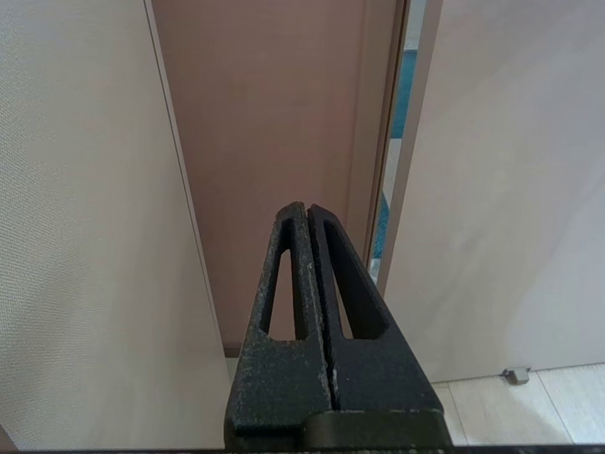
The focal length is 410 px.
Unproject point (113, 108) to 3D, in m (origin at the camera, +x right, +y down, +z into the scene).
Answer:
(-0.154, -0.096, 0.323)

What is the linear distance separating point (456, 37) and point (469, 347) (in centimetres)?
58.4

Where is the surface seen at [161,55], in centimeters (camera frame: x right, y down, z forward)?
(-16.8, -20.3, 47.6)

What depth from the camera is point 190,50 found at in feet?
1.67

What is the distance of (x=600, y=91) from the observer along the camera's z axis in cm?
50.1

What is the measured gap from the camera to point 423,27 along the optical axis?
0.45 metres

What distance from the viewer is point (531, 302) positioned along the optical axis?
0.74 m

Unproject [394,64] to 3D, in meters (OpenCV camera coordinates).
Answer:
(0.113, -0.201, 0.521)

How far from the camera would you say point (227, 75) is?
53.6 centimetres

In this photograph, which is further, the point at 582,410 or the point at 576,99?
the point at 582,410

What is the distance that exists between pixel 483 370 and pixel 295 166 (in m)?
0.60

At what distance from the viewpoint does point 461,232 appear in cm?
61.8

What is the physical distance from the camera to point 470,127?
1.689 feet

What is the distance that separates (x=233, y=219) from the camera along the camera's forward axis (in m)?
0.70

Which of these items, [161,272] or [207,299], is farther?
[207,299]

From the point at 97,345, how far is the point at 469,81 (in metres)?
0.46

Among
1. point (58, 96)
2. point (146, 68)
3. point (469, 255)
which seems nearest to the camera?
point (58, 96)

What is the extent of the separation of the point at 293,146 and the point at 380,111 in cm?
13.0

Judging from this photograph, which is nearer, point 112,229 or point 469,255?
point 112,229

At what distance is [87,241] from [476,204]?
50.5 cm

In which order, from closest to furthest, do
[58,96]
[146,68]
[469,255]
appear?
[58,96] → [146,68] → [469,255]

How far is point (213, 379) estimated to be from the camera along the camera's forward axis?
0.74 metres

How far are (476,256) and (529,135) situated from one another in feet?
0.66
